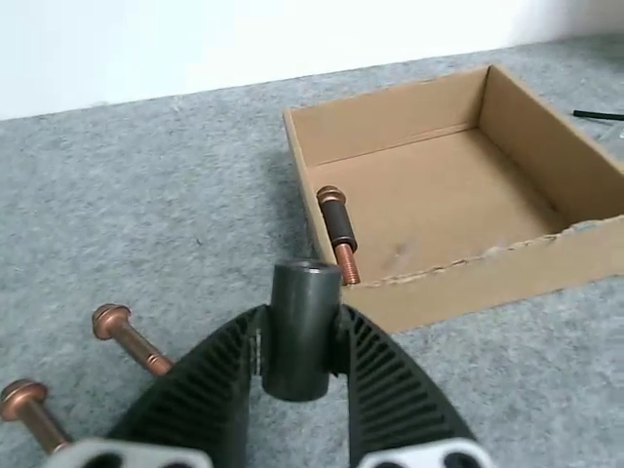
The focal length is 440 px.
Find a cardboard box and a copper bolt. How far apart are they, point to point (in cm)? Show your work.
Cardboard box: at (484, 204), depth ≈ 27.9 cm
Copper bolt: at (111, 324), depth ≈ 23.3 cm
Gap in the image plane ≈ 22.4 cm
Depth gap = 27.9 - 23.3 = 4.6 cm
Total distance = sqrt(gap in the image plane^2 + depth gap^2) = sqrt(22.4^2 + 4.6^2) = 22.9 cm
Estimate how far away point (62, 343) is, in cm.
24.1
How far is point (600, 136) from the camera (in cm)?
31.6
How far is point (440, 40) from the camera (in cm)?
42.5
